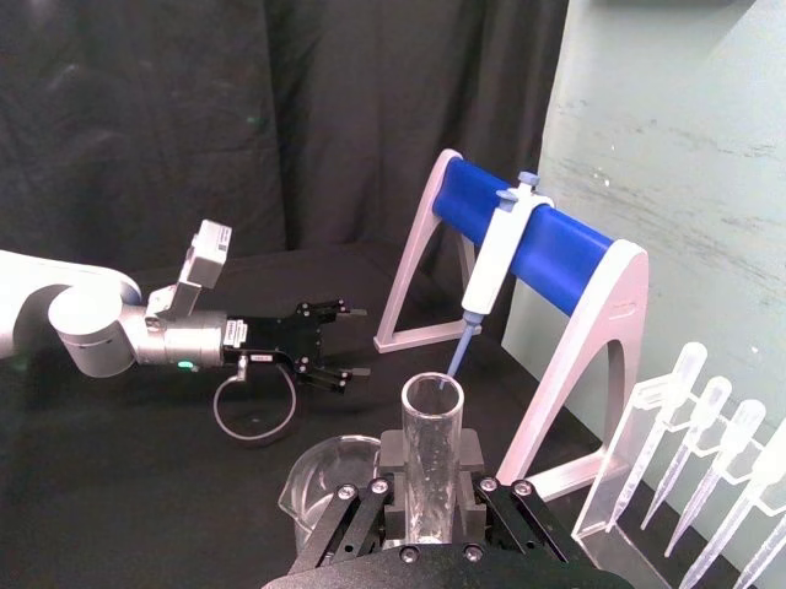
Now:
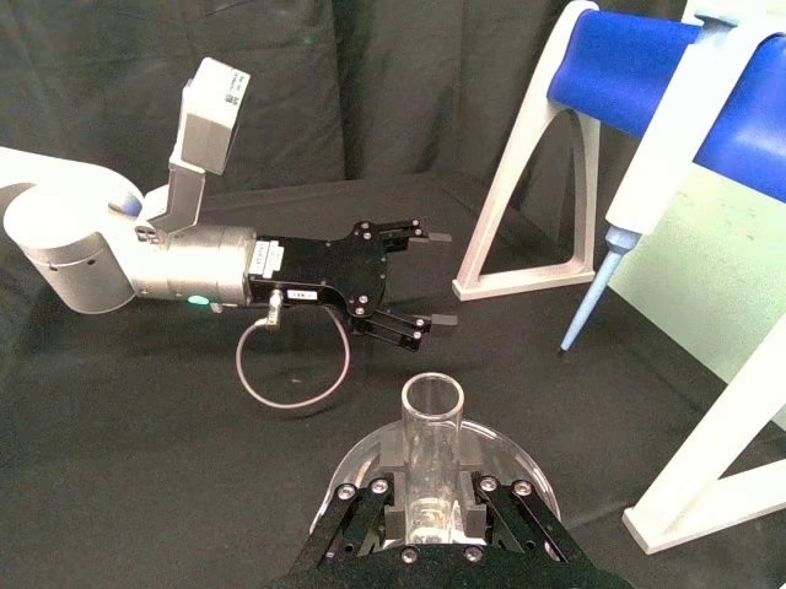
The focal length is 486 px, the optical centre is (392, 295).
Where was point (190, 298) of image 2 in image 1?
[180, 363]
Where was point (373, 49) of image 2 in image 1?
[309, 149]
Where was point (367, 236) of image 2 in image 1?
[307, 313]
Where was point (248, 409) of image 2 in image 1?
[220, 442]
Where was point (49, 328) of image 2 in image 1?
[48, 388]
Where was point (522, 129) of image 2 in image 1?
[417, 228]
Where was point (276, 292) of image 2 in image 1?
[243, 357]
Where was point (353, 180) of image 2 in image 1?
[294, 251]
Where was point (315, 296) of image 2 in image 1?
[270, 358]
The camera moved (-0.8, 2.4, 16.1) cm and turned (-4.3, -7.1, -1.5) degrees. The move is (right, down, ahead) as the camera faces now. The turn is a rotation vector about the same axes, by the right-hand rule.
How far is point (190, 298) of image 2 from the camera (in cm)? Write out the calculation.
Match in image 1: (180, 363)
Lens distortion: small
Corrected for the turn = (180, 363) rotated by (4.3, 7.1, 1.5) degrees = (248, 319)
Disparity in x = 248 − 190 = 58 px
Pixels from centre = 248 − 392 = -144 px
Depth = (focal length × move right − pixels from centre × move ahead) / disparity = (486 × (-0.8) − (-144) × 16.1) / 58 = (-388.8 − (-2318.4)) / 58 = 1929.6 / 58 = 33.3 cm
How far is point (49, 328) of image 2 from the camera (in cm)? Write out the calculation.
Match in image 1: (48, 388)
Lens distortion: small
Corrected for the turn = (48, 388) rotated by (4.3, 7.1, 1.5) degrees = (133, 338)
Disparity in x = 133 − 49 = 84 px
Pixels from centre = 133 − 392 = -259 px
Depth = (focal length × move right − pixels from centre × move ahead) / disparity = (486 × (-0.8) − (-259) × 16.1) / 84 = (-388.8 − (-4169.9)) / 84 = 3781.1 / 84 = 45.0 cm
